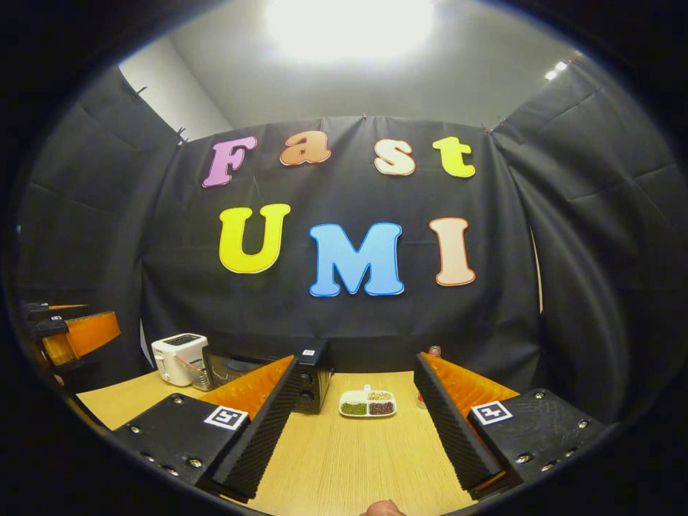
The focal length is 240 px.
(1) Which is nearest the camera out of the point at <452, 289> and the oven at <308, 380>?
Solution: The oven at <308, 380>, it seems.
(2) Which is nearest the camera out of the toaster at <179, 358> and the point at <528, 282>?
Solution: The toaster at <179, 358>, it seems.
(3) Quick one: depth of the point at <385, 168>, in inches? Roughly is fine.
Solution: Looks like 37 in.
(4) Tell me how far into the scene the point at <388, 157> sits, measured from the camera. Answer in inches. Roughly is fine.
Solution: 37 in, roughly.
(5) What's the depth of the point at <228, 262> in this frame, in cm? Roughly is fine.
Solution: The point at <228, 262> sits about 86 cm away.
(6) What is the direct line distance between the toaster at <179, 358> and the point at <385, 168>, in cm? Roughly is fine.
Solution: Estimated: 113 cm.
